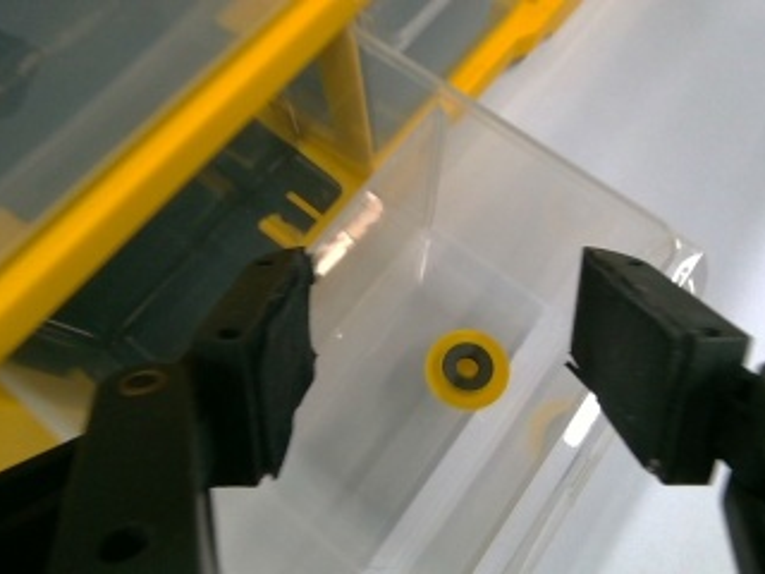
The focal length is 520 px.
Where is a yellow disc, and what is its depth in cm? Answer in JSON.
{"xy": [467, 357], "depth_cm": 20.1}
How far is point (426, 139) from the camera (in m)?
0.141
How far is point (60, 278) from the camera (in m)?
0.106
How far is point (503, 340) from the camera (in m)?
0.215
